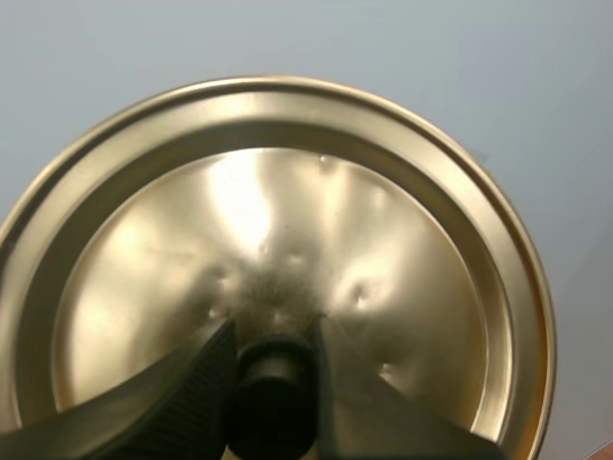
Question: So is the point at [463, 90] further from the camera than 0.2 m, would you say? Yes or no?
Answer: yes

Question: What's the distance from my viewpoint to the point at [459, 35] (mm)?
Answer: around 312 mm

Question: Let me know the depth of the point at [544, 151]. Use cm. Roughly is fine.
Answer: around 36 cm

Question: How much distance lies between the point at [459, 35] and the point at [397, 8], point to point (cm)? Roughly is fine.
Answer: around 5 cm

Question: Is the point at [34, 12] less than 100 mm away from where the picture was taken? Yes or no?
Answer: no

